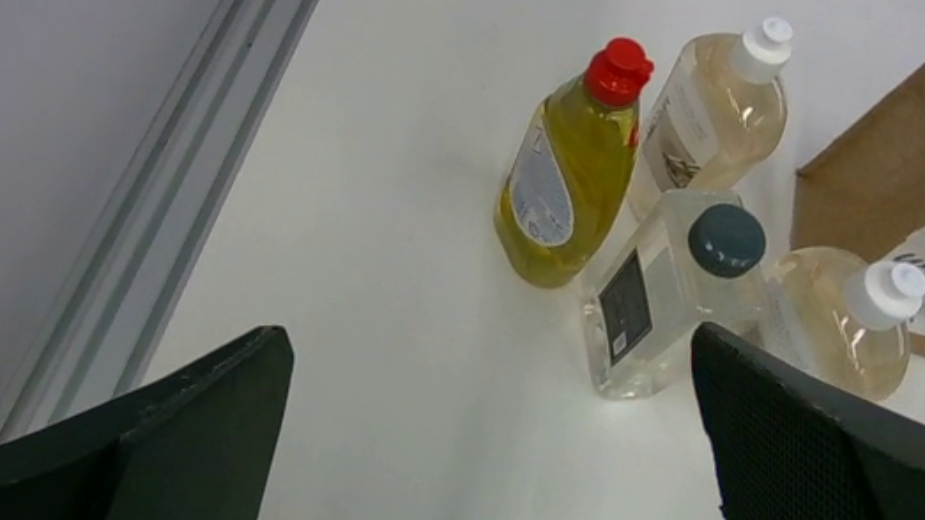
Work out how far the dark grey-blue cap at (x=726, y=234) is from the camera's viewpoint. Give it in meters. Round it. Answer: 0.33 metres
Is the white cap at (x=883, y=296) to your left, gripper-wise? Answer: No
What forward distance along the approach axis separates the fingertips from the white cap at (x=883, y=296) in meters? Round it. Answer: 0.12 metres
